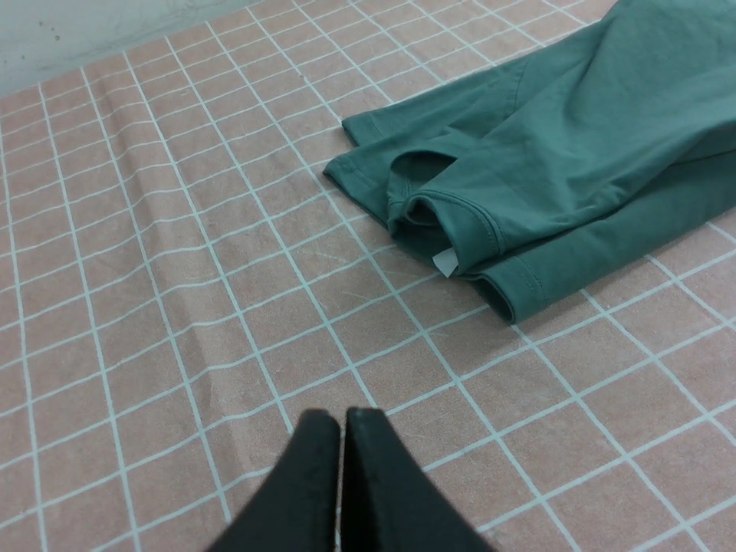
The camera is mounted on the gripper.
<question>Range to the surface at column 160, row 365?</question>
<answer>42.7 cm</answer>
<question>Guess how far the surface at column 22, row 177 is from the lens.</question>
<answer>60.8 cm</answer>
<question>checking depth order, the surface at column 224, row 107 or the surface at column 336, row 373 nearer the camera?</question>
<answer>The surface at column 336, row 373</answer>
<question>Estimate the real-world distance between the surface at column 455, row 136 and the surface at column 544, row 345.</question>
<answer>19.1 cm</answer>
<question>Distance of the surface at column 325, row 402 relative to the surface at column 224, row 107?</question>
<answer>35.2 cm</answer>
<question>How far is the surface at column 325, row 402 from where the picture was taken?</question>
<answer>39.1 cm</answer>
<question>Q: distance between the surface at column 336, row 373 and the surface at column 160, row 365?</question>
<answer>11.4 cm</answer>
